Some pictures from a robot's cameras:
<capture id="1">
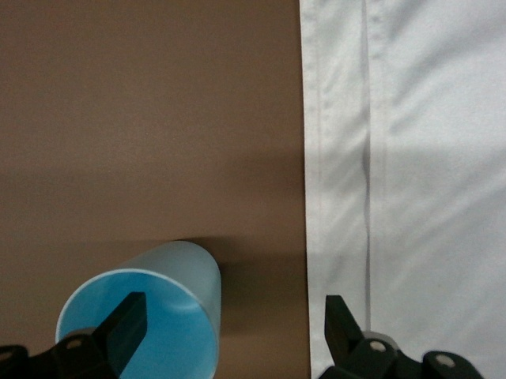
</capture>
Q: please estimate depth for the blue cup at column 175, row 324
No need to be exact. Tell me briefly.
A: About 213 millimetres.
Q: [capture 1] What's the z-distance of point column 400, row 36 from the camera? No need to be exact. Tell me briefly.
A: Close to 197 millimetres.
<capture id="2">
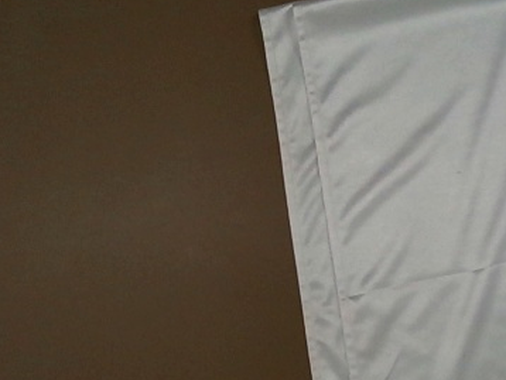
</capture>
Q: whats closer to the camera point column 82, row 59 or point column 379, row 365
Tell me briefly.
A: Point column 379, row 365, I think.
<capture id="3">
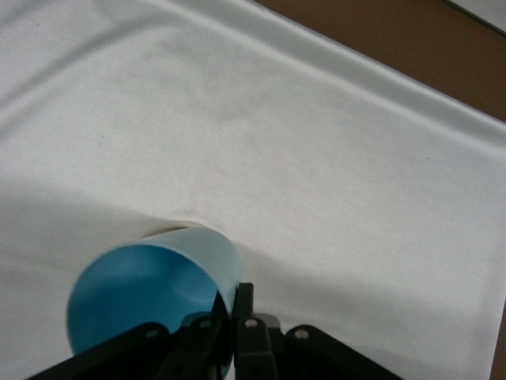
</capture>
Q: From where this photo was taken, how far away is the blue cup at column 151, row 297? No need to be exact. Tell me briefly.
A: Close to 196 millimetres.
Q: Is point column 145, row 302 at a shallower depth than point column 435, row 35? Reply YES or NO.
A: YES.
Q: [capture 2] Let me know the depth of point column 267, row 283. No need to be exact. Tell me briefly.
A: 638 millimetres from the camera.
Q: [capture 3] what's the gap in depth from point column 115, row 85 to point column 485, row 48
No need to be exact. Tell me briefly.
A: Around 96 millimetres, I think.
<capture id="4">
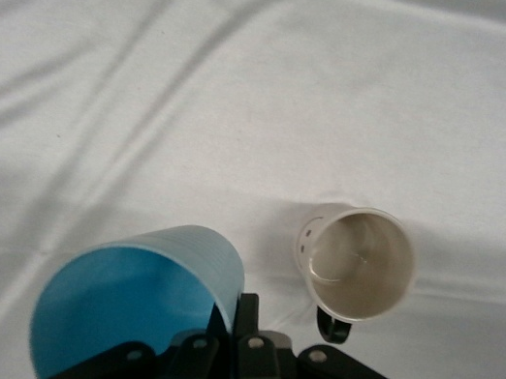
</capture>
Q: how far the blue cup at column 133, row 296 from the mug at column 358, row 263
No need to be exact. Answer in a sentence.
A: The distance is about 256 millimetres.
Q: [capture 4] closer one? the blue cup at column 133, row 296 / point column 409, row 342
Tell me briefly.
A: Closer: the blue cup at column 133, row 296
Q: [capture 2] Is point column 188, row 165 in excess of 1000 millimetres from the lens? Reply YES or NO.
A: NO.
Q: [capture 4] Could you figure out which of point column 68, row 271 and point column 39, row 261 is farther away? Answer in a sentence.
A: Point column 39, row 261 sits farther back.
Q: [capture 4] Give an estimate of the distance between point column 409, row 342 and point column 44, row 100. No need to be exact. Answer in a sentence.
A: My estimate is 447 millimetres.
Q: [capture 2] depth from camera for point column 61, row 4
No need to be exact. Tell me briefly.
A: 717 millimetres or so.
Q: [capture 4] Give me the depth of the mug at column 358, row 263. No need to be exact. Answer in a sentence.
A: I'd say 384 millimetres.
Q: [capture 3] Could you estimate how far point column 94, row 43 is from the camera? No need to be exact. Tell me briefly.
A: Roughly 307 millimetres.
